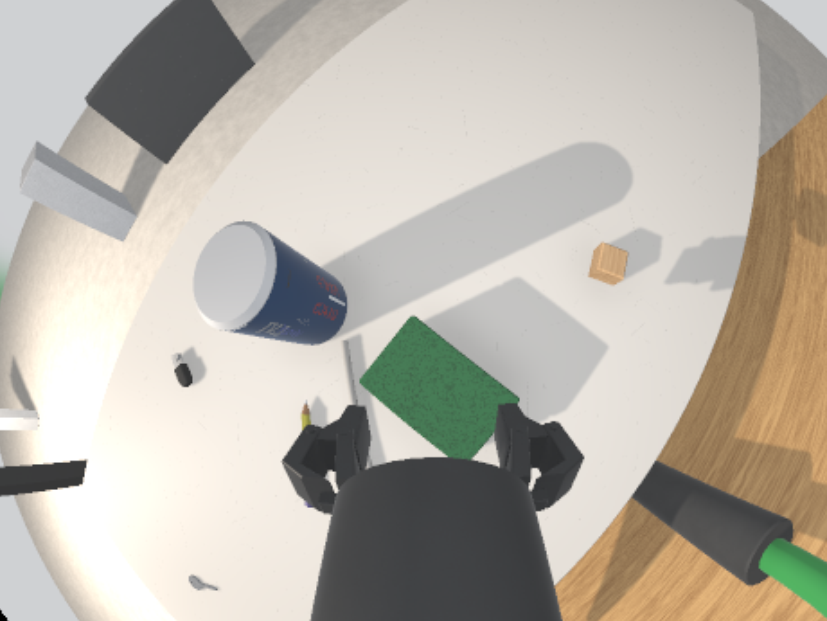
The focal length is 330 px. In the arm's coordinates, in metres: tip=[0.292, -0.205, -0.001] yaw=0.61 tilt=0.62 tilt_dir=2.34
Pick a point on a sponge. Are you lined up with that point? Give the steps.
Sponge: at (437, 389)
Going straight down, the gripper lands at: (443, 406)
Error right in the image: about -0.004 m
Error up in the image: about 0.012 m
Image right, in the arm's axes = (cos(yaw), sin(yaw)) = (cos(0.61), sin(0.61)) = (0.820, 0.573)
Image up, in the arm's axes = (-sin(yaw), cos(yaw)) = (-0.573, 0.820)
Move = error right * image right + error up * image up = -0.004 * (0.820, 0.573) + 0.012 * (-0.573, 0.820) = (-0.010, 0.008) m
Target = tip + move = (0.292, -0.205) + (-0.010, 0.008) = (0.282, -0.197) m
Distance to move = sqrt((-0.010)^2 + 0.008^2) = 0.013 m
Lined up (within 0.02 m)? 0.013 < 0.02, so yes
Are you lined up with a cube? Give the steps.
Cube: at (608, 263)
Going straight down, the gripper lands at: (443, 406)
Error right in the image: about 0.132 m
Error up in the image: about 0.100 m
Image right, in the arm's axes = (cos(yaw), sin(yaw)) = (cos(0.61), sin(0.61)) = (0.820, 0.573)
Image up, in the arm's axes = (-sin(yaw), cos(yaw)) = (-0.573, 0.820)
Move = error right * image right + error up * image up = 0.132 * (0.820, 0.573) + 0.100 * (-0.573, 0.820) = (0.051, 0.158) m
Target = tip + move = (0.292, -0.205) + (0.051, 0.158) = (0.343, -0.047) m
Distance to move = sqrt(0.051^2 + 0.158^2) = 0.166 m
Lined up (within 0.02 m)? 0.166 >= 0.02, so no
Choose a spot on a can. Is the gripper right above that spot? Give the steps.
Can: at (266, 288)
Going straight down, the gripper lands at: (443, 406)
Error right in the image: about -0.086 m
Error up in the image: about 0.067 m
Image right, in the arm's axes = (cos(yaw), sin(yaw)) = (cos(0.61), sin(0.61)) = (0.820, 0.573)
Image up, in the arm's axes = (-sin(yaw), cos(yaw)) = (-0.573, 0.820)
Move = error right * image right + error up * image up = -0.086 * (0.820, 0.573) + 0.067 * (-0.573, 0.820) = (-0.109, 0.006) m
Target = tip + move = (0.292, -0.205) + (-0.109, 0.006) = (0.183, -0.199) m
Distance to move = sqrt((-0.109)^2 + 0.006^2) = 0.109 m
Lined up (within 0.02 m)? 0.109 >= 0.02, so no
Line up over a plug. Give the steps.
Plug: at (182, 369)
Going straight down, the gripper lands at: (443, 406)
Error right in the image: about -0.275 m
Error up in the image: about 0.014 m
Image right, in the arm's axes = (cos(yaw), sin(yaw)) = (cos(0.61), sin(0.61)) = (0.820, 0.573)
Image up, in the arm's axes = (-sin(yaw), cos(yaw)) = (-0.573, 0.820)
Move = error right * image right + error up * image up = -0.275 * (0.820, 0.573) + 0.014 * (-0.573, 0.820) = (-0.234, -0.146) m
Target = tip + move = (0.292, -0.205) + (-0.234, -0.146) = (0.058, -0.351) m
Distance to move = sqrt((-0.234)^2 + (-0.146)^2) = 0.276 m
Already lined up (within 0.02 m)? 0.276 >= 0.02, so no
